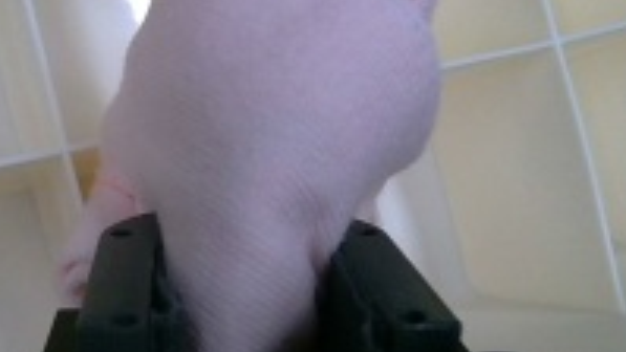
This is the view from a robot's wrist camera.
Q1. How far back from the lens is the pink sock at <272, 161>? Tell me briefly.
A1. Estimated at 8.1 cm.

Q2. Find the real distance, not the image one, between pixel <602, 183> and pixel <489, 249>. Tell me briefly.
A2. ~5.6 cm

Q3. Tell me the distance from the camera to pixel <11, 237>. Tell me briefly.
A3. Roughly 14.8 cm.

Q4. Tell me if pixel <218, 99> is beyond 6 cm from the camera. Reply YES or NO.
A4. YES

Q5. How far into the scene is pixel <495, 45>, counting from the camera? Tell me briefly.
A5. Close to 18.1 cm.

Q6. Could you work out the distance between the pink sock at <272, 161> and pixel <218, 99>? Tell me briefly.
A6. Just about 1.0 cm.

